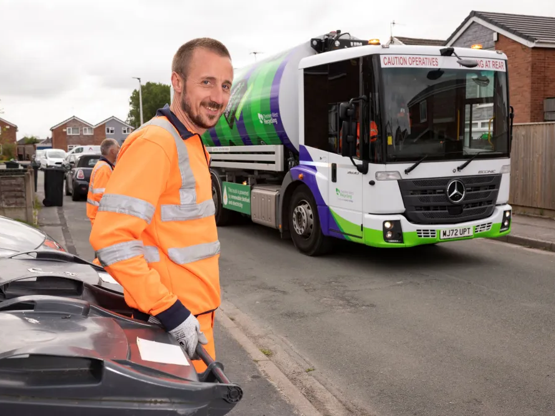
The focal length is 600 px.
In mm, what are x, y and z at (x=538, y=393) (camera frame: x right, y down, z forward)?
(1822, 1295, 4193)

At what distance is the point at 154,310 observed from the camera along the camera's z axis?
210cm

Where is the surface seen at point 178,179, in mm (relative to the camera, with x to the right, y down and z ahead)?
(-374, -107, 2249)

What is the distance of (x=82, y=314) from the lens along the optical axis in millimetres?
2118

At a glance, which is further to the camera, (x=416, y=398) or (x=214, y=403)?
(x=416, y=398)

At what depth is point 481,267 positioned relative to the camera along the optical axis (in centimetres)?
821

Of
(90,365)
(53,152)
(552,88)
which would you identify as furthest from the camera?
(53,152)

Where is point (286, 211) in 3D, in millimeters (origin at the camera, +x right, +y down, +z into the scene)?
(153, 51, 9763)

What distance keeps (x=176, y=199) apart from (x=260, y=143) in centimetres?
807

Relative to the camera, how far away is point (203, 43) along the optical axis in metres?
2.32

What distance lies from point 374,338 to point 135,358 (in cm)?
382

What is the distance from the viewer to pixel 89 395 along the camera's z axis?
1695 millimetres

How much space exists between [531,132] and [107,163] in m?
9.80

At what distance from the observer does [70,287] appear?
2.56 meters

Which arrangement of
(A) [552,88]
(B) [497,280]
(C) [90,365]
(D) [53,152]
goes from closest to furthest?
(C) [90,365] < (B) [497,280] < (A) [552,88] < (D) [53,152]

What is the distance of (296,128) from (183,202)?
7.17 metres

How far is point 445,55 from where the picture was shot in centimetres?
791

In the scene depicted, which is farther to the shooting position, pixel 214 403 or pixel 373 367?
pixel 373 367

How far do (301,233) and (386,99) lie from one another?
264 centimetres

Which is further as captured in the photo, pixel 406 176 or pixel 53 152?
pixel 53 152

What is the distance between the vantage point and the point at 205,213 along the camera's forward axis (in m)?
2.34

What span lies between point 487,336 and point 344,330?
4.20 ft

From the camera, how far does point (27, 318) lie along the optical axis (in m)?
2.00
